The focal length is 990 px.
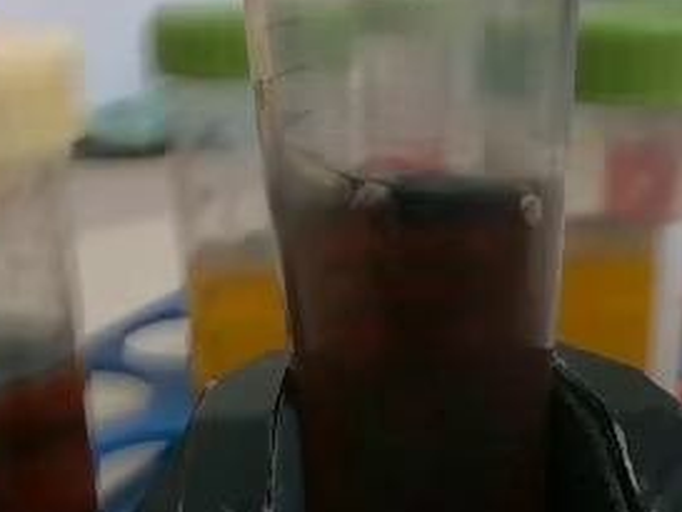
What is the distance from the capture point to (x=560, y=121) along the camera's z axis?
8.0cm

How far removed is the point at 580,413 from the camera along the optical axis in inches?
3.07

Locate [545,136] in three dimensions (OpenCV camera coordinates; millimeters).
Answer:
(16, -9, 79)

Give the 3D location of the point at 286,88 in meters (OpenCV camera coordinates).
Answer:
(-0.004, -0.013, 0.079)

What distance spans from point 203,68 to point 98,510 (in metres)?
0.072

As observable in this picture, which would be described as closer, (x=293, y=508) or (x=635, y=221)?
(x=293, y=508)

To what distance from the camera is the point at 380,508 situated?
82 millimetres

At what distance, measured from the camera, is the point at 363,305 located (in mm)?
77

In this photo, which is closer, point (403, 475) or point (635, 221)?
point (403, 475)

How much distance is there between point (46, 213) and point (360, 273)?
0.199 feet

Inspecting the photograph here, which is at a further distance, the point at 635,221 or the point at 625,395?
the point at 635,221

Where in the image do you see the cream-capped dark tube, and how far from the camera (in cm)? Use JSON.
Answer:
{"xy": [410, 415], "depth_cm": 7.9}

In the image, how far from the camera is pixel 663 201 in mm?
145

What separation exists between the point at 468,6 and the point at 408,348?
0.026 m

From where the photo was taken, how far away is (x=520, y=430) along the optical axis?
8.1 cm

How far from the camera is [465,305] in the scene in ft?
0.251

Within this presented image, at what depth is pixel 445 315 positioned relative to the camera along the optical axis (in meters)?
0.076
